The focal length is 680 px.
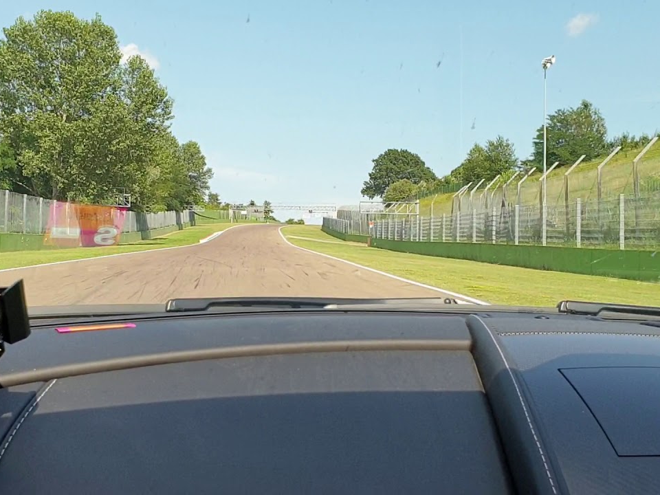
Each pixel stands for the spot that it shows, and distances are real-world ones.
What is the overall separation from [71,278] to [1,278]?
9692 mm

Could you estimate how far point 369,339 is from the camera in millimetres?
2189

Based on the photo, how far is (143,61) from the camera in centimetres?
520

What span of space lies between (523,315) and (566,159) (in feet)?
144

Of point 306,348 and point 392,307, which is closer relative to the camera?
point 306,348

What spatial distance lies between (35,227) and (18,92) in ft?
5.96

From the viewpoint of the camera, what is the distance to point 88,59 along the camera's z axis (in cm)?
469

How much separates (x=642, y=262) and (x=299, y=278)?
914cm

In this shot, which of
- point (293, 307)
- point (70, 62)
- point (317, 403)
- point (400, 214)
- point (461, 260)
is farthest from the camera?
point (400, 214)

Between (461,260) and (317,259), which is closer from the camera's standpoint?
(317,259)

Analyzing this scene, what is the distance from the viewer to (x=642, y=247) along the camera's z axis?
1789 cm

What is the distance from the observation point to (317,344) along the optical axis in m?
2.15

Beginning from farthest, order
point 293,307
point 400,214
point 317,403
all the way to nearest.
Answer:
point 400,214, point 293,307, point 317,403

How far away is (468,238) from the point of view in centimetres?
3330

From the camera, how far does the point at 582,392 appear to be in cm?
187

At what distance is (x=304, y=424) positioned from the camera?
5.82 feet

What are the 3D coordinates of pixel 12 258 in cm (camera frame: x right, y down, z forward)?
(-342, 12, 720)

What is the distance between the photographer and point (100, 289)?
34.0 feet

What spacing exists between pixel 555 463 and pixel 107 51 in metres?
4.28

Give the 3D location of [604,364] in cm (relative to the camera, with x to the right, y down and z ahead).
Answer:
(83, 35, 209)

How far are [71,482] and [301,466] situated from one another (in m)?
0.54

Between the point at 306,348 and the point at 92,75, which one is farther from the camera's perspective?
the point at 92,75

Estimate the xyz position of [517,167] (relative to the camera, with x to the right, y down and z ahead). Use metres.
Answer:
(15.24, -6.52, 56.18)
